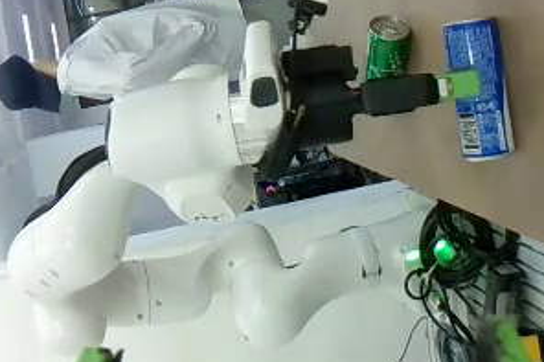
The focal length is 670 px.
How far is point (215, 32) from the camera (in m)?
1.897
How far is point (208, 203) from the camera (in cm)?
61.5
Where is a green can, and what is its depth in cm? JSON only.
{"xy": [388, 52], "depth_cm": 81.8}
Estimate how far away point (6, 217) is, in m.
4.005
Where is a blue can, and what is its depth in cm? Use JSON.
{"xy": [469, 41], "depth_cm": 60.9}
